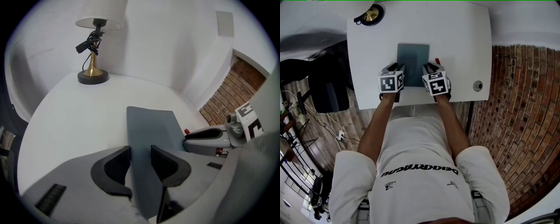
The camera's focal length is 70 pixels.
Estimate the camera's range to the mat located at column 153, row 127.
14 centimeters

How far does the camera sit from the point at column 136, row 109?
15 centimeters

the depth at the point at column 118, row 93?
22 centimeters

